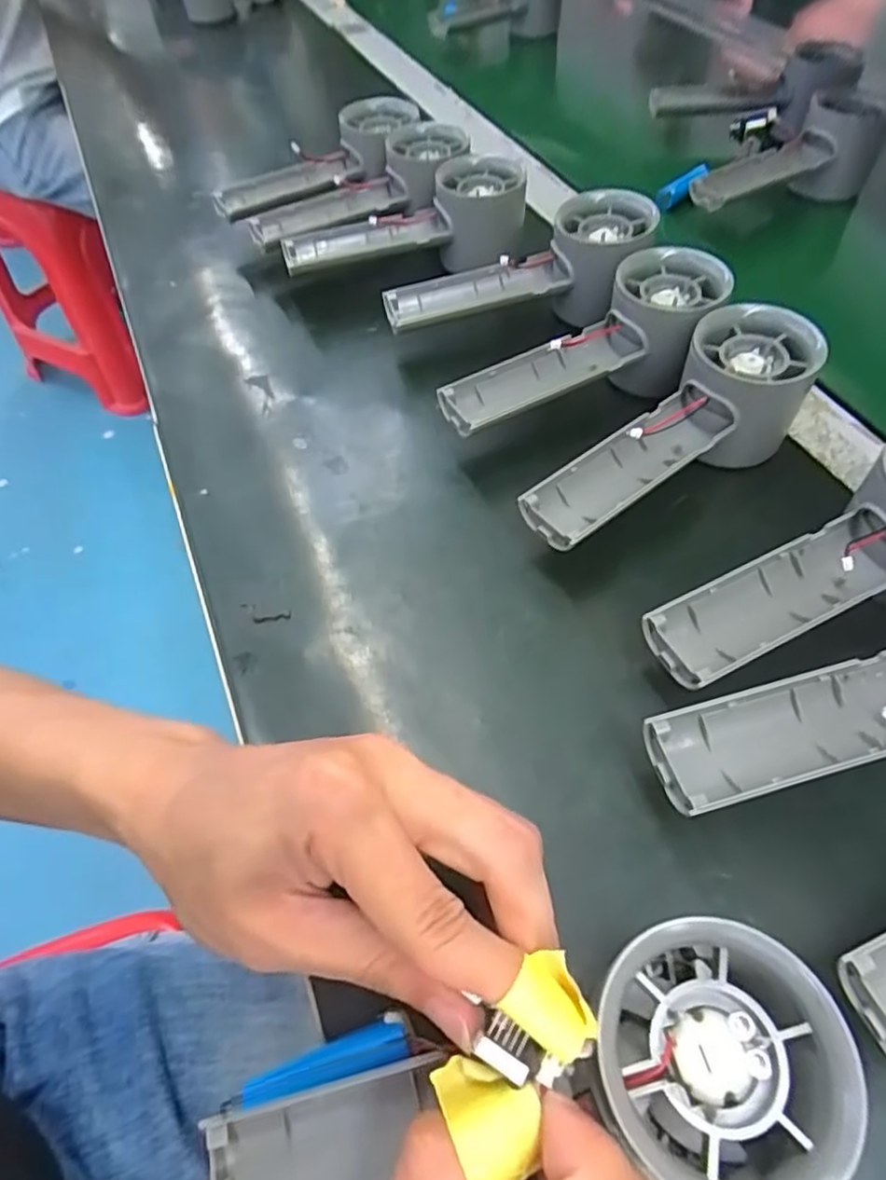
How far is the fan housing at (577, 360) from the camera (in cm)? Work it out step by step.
Endpoints: (463, 437), (720, 260)
Real size ≈ 16.2 cm
Size in the image = √((720 − 463)² + (437 − 260)²) = 312 px
Focal length ≈ 660 px
Depth = focal length × real size ÷ size in the image = 660 × 16.2 ÷ 312 = 34.3 cm
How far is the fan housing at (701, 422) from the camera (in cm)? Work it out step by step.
Endpoints: (557, 551), (801, 314)
Real size ≈ 15.9 cm
Size in the image = √((801 − 557)² + (551 − 314)²) = 340 px
Depth = focal length × real size ÷ size in the image = 660 × 15.9 ÷ 340 = 30.9 cm
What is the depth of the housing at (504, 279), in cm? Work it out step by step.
Endpoints: (394, 333), (655, 204)
Real size ≈ 17.3 cm
Size in the image = √((655 − 394)² + (333 − 204)²) = 291 px
Depth = focal length × real size ÷ size in the image = 660 × 17.3 ÷ 291 = 39.2 cm
